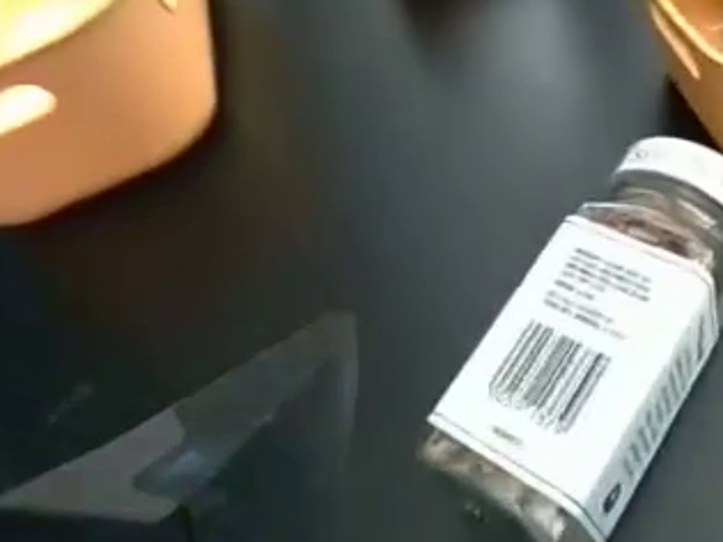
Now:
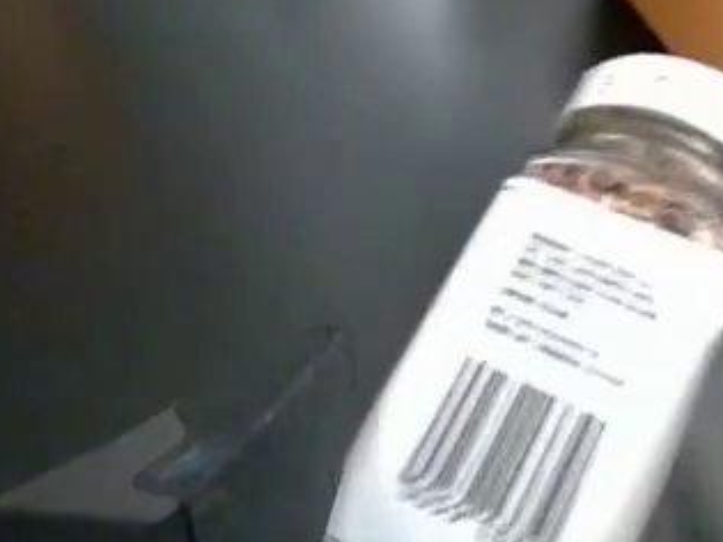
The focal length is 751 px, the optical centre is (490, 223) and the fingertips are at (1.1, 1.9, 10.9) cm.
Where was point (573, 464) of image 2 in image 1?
[588, 380]
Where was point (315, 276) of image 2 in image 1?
[452, 285]
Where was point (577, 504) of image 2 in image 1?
[588, 402]
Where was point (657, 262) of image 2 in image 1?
[653, 268]
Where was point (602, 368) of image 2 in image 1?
[612, 328]
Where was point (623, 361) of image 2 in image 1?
[626, 325]
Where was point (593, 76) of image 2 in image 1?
[631, 150]
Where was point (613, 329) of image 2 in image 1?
[621, 306]
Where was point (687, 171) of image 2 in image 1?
[687, 213]
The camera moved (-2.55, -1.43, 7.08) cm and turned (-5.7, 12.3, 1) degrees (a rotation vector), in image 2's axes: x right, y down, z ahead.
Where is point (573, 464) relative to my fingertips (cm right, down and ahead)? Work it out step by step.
In image 1: (588, 380)
Lens distortion: small
Without the rotation = (588, 380) rotated by (5.7, -12.3, -1) degrees = (428, 302)
Parallax in y = 302 - 464 = -162 px
Pixels from centre = 302 - 223 = 79 px
Depth = (focal length * move down - pixels from centre * move ahead) / parallax = (751 * (-1.43) - 79 * 7.08) / (-162) = (-1073.93 - 559.32) / (-162) = -1633.25 / (-162) = 10.1 cm
Right of the camera = (x - centre x) * depth / focal length = (573 - 490) * 10.1 / 751 = 1.1 cm
Down from the camera = (y - centre y) * depth / focal length = (464 - 223) * 10.1 / 751 = 3.2 cm
Offset = (right, down, depth) - fingertips = (1.1, 3.2, 10.1) - (1.1, 1.9, 10.9) = (0.0, 1.3, -0.8) cm
Between the fingers? maybe
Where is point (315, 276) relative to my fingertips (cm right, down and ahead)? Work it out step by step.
In image 1: (452, 285)
Lens distortion: small
Without the rotation = (452, 285) rotated by (5.7, -12.3, -1) degrees = (287, 213)
Parallax in y = 213 - 276 = -63 px
Pixels from centre = 213 - 223 = -10 px
Depth = (focal length * move down - pixels from centre * move ahead) / parallax = (751 * (-1.43) - (-10) * 7.08) / (-63) = (-1073.93 - (-70.8)) / (-63) = -1003.13 / (-63) = 15.9 cm
Right of the camera = (x - centre x) * depth / focal length = (315 - 490) * 15.9 / 751 = -3.7 cm
Down from the camera = (y - centre y) * depth / focal length = (276 - 223) * 15.9 / 751 = 1.1 cm
Offset = (right, down, depth) - fingertips = (-3.7, 1.1, 15.9) - (1.1, 1.9, 10.9) = (-4.8, -0.8, 5.0) cm
Between the fingers? no
